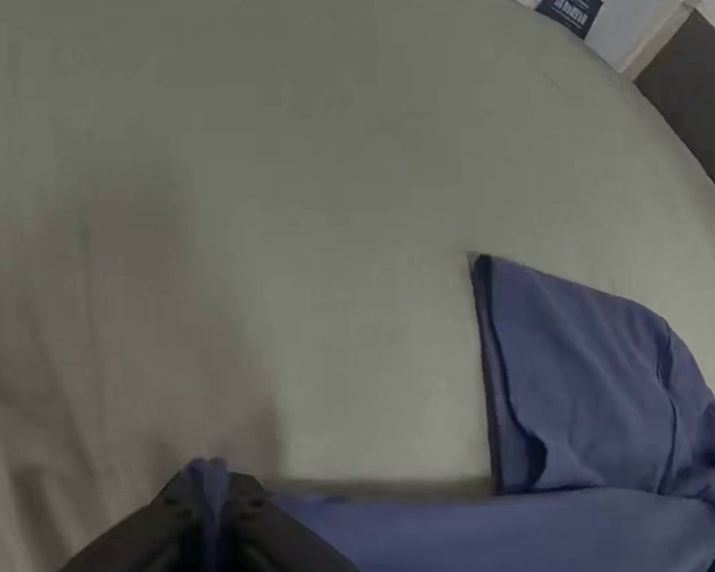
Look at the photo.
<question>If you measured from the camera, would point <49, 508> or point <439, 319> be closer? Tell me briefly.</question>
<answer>Looks like point <49, 508>.</answer>
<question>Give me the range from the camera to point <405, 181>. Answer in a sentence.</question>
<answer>The depth is 225 millimeters.</answer>
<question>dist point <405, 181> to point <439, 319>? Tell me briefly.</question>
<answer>approx 78 millimeters</answer>
